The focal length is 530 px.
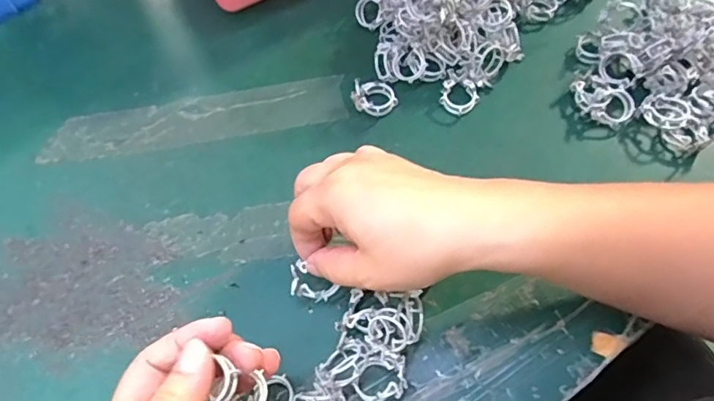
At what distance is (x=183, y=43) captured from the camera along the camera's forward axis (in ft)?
1.47

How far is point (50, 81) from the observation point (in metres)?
0.43

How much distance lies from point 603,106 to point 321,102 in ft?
0.67

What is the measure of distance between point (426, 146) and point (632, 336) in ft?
0.58

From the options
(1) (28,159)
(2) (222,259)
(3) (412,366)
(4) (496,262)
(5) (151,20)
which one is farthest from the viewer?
(5) (151,20)

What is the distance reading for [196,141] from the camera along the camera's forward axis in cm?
39.5

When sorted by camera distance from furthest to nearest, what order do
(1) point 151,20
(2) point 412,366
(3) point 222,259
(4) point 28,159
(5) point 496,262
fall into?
1. (1) point 151,20
2. (4) point 28,159
3. (3) point 222,259
4. (2) point 412,366
5. (5) point 496,262

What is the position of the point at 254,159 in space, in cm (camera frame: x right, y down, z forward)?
(-7.4, -2.9, 38.5)

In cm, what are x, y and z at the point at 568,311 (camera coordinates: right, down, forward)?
(12.5, 6.6, 31.5)

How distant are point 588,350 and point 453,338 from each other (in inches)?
3.03

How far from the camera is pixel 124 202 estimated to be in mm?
372

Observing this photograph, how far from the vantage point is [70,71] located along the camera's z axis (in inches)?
17.21

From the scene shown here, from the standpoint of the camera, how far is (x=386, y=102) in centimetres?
39.5

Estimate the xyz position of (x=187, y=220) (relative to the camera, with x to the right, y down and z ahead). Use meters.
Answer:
(-0.116, 0.014, 0.365)

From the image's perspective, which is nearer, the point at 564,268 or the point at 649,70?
the point at 564,268

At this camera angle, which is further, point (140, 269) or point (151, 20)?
point (151, 20)

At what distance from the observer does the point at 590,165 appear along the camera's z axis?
0.36 metres

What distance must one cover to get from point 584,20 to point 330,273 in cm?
30.0

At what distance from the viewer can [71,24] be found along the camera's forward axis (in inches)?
18.29

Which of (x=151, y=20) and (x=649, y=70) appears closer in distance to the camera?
(x=649, y=70)

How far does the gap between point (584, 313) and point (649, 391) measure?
0.19m

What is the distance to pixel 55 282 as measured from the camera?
35.0 centimetres
